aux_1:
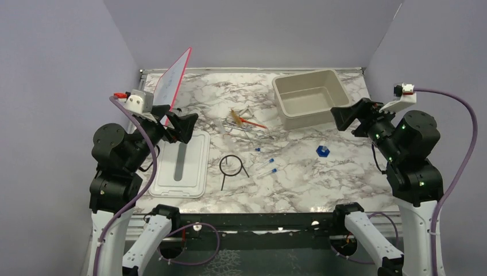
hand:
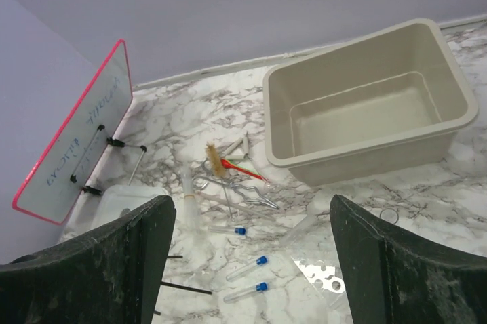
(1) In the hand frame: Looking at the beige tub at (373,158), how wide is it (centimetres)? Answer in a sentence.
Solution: The real width of the beige tub at (373,158) is roughly 29.0 centimetres.
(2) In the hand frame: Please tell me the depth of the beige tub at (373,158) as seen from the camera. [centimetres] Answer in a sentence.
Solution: The beige tub at (373,158) lies at roughly 45.6 centimetres from the camera.
